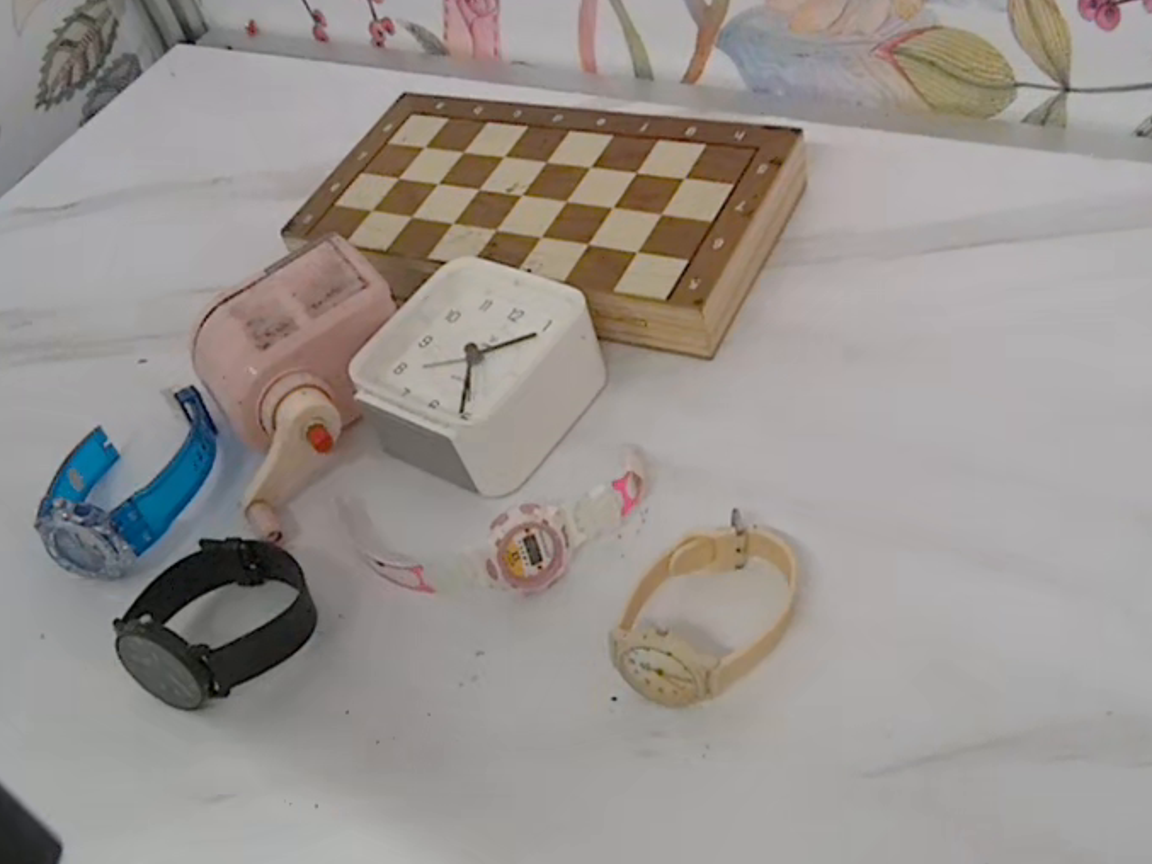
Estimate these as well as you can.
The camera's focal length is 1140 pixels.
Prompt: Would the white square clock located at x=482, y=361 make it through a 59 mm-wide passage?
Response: nope

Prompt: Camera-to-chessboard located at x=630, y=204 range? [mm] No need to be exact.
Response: Approximately 536 mm.

